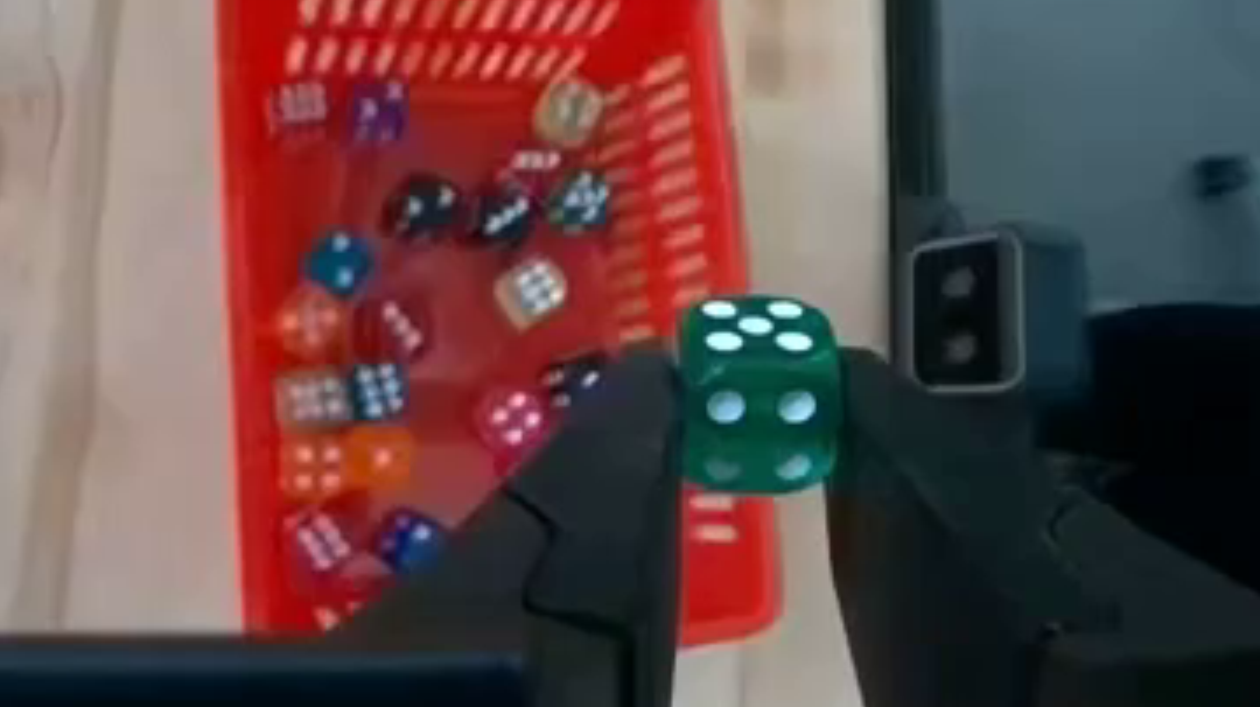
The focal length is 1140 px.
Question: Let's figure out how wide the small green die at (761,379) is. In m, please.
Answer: 0.014m

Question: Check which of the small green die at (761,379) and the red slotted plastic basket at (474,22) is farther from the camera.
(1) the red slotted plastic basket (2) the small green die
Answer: 1

